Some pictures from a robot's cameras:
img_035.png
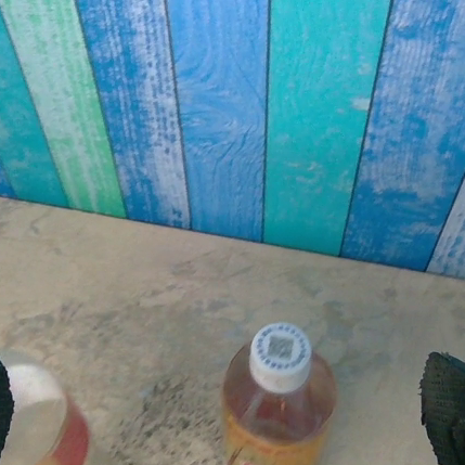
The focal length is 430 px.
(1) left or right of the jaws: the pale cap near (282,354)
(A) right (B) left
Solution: A
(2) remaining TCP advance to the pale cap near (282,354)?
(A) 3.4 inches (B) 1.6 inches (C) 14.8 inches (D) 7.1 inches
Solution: A
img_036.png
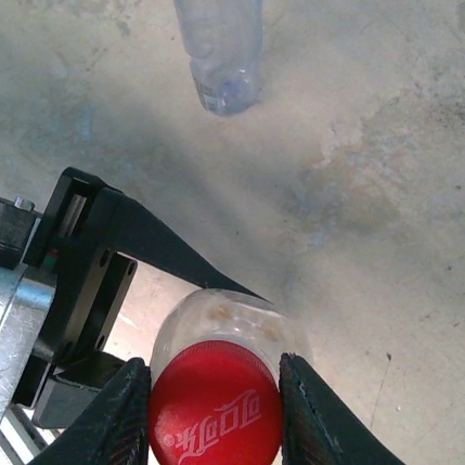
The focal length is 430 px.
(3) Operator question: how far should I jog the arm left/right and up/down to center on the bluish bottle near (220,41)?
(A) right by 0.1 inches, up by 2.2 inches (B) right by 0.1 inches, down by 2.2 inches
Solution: A
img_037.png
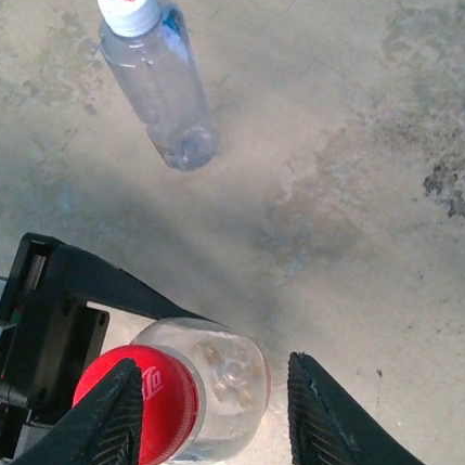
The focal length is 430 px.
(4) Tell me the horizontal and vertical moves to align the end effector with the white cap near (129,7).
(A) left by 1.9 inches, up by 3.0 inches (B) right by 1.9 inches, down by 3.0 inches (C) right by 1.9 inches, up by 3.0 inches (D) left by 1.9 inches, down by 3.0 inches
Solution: A
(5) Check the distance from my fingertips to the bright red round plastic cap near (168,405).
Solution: 0.7 inches.
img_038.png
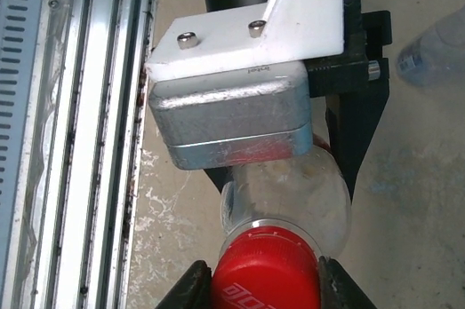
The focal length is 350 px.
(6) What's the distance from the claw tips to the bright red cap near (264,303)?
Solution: 0.3 inches.
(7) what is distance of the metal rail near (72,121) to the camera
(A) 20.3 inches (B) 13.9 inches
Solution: B
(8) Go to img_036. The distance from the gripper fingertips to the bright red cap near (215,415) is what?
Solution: 0.4 inches.
